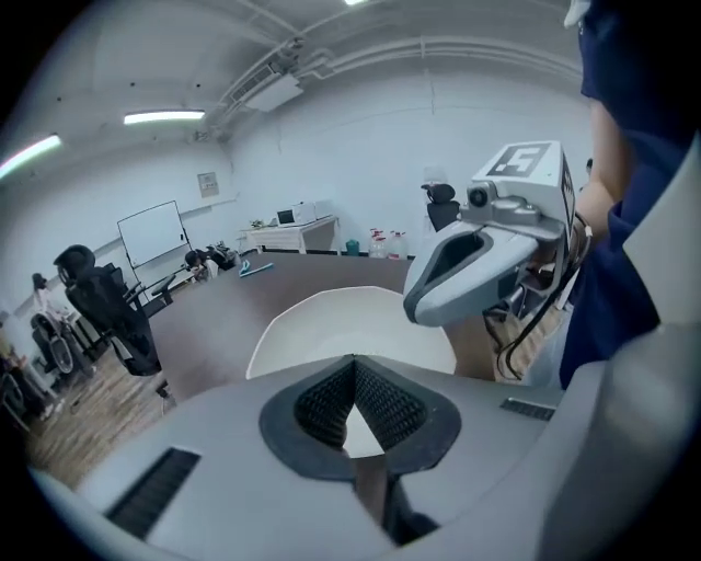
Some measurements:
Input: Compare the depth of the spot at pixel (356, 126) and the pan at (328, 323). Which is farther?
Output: The spot at pixel (356, 126) is the more distant one.
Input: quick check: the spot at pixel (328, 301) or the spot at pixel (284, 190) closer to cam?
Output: That's the spot at pixel (328, 301).
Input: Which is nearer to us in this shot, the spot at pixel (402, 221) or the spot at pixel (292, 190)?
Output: The spot at pixel (402, 221) sits closer.
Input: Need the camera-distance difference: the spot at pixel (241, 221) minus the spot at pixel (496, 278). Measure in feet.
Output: Around 12.4 ft deeper.
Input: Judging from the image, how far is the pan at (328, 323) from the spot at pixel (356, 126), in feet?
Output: roughly 9.4 ft
